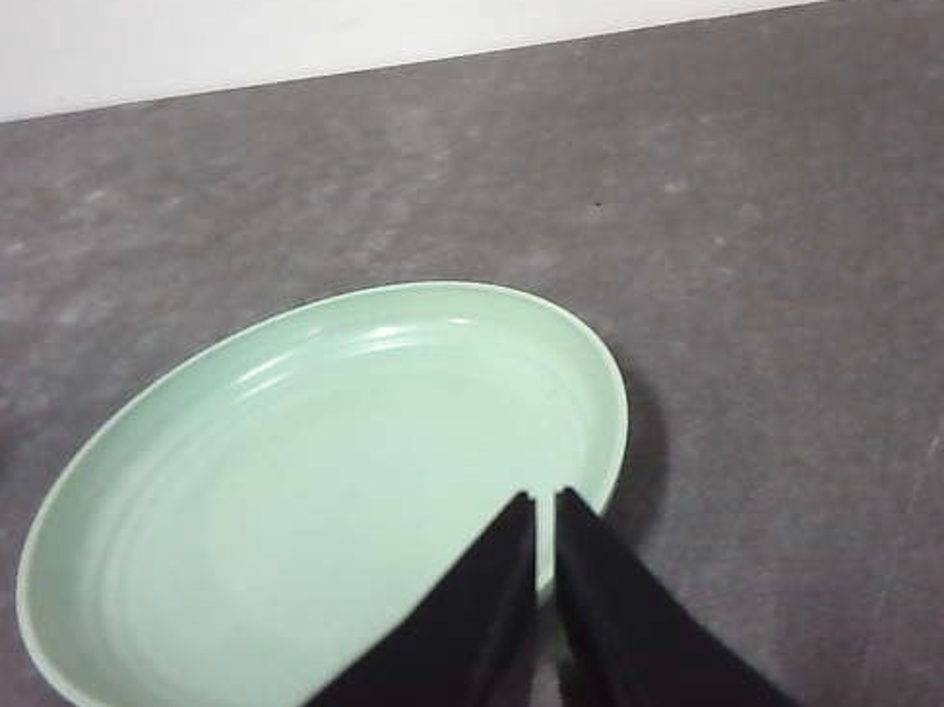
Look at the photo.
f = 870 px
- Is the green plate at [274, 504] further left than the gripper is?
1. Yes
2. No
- 1
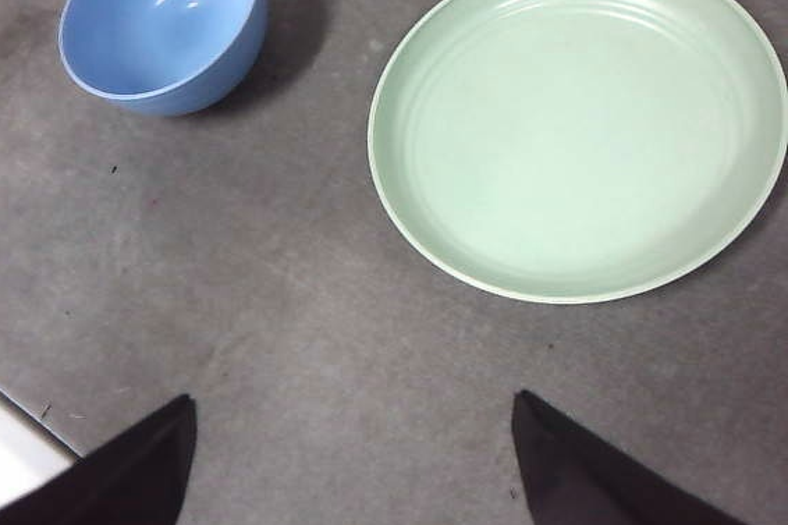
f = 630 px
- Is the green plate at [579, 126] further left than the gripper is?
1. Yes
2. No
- 2
